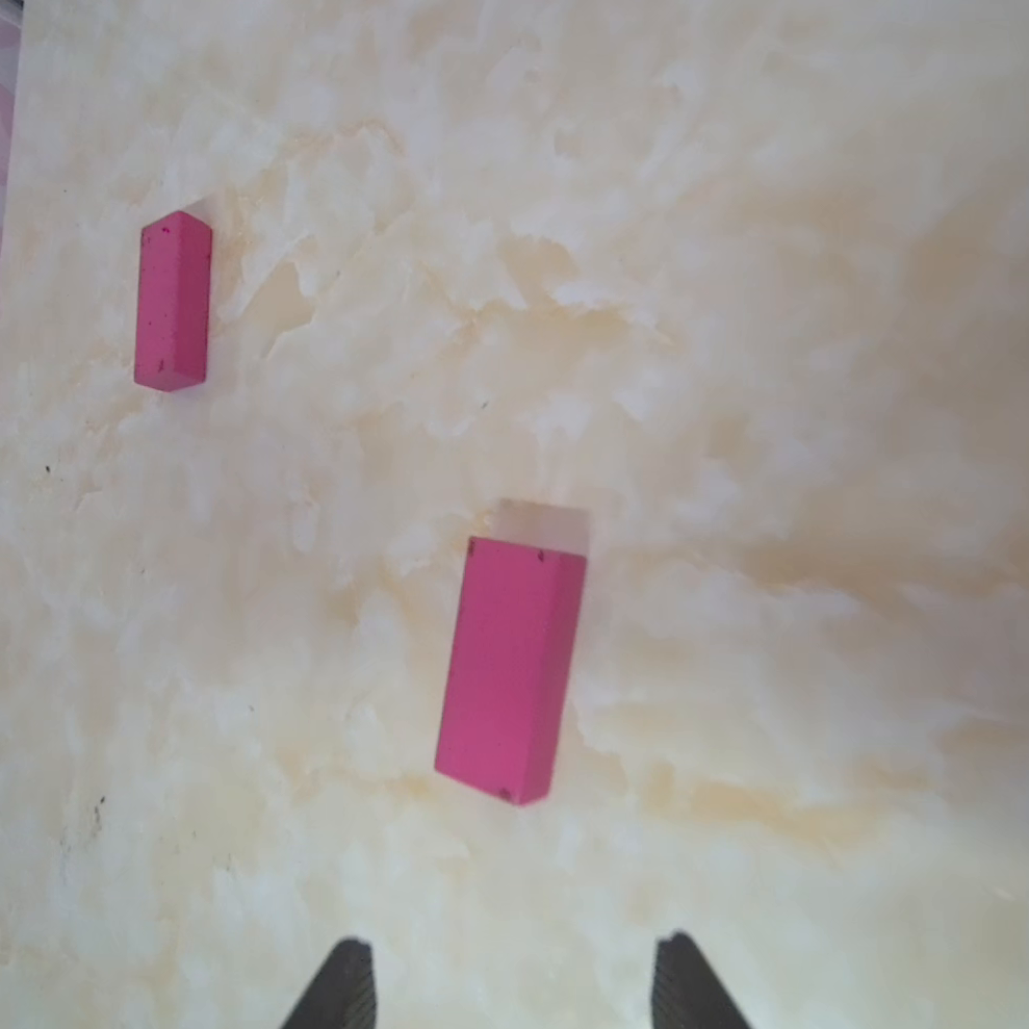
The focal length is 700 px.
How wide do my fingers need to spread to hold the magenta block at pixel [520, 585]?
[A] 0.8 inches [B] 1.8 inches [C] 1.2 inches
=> C
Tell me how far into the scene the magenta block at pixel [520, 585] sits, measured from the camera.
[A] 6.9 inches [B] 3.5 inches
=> A
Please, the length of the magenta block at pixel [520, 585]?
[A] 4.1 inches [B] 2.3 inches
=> B
